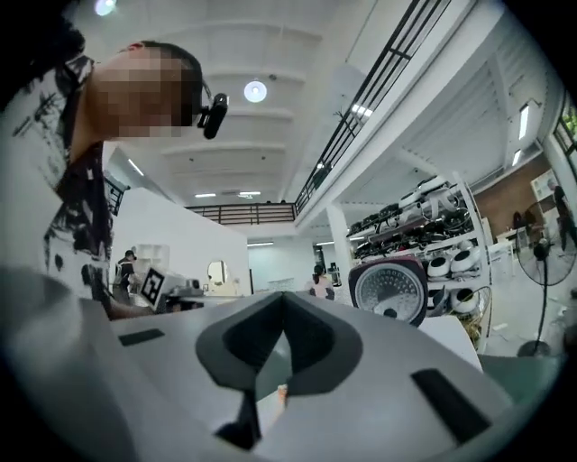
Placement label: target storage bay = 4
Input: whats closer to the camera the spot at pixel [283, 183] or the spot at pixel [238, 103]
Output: spot at pixel [238, 103]
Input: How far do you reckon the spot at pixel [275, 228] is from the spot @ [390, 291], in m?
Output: 4.57
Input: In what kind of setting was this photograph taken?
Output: It was taken inside a large, high-ceilinged workshop or warehouse-like room with an upper level.
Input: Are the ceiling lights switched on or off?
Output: Switched on
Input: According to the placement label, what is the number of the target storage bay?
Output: The target storage bay is number 4.
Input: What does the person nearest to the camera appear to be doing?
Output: Possibly handling a device with a square black-and-white marker
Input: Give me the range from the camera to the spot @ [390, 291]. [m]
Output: 0.37
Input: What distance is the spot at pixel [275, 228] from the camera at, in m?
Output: 4.86
